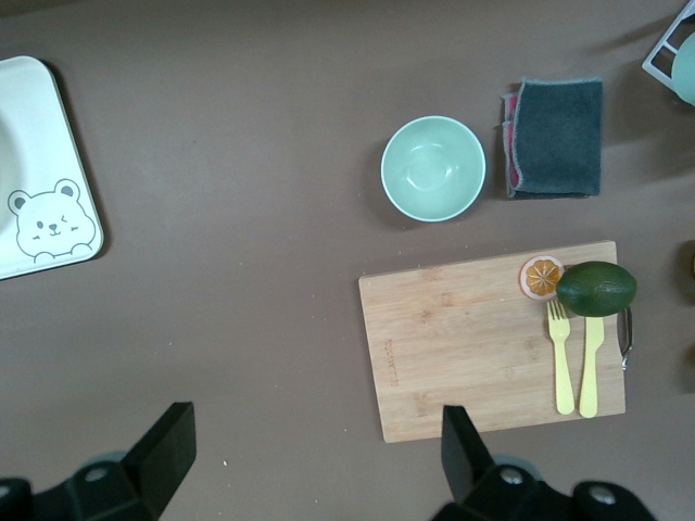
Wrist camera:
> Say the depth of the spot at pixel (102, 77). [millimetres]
542 mm or so.
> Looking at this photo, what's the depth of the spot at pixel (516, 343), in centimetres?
It's about 55.3 cm away.
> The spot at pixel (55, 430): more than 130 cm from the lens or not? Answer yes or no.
no
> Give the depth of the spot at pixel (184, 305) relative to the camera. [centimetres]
Around 58.4 cm.
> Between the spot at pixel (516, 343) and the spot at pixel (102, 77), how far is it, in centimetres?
I'd say 64.4 cm.
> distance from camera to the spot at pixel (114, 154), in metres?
I'd estimate 0.556 m.
